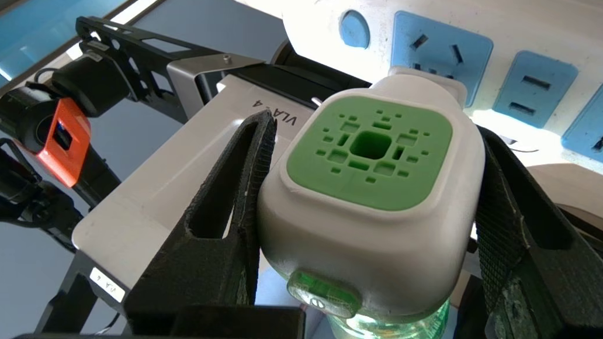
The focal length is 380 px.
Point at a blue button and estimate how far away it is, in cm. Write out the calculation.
Location: (354, 27)
Edges: (352, 46), (358, 12)
Apparent size = √((358 − 352)² + (46 − 12)²) = 35 px
Physical size ≈ 1.5 cm
Depth = focal length × physical size ÷ apparent size = 380 × 1.5 ÷ 35 = 16.3 cm
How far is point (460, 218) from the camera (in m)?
0.083
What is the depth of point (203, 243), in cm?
7.7
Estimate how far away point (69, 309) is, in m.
0.343
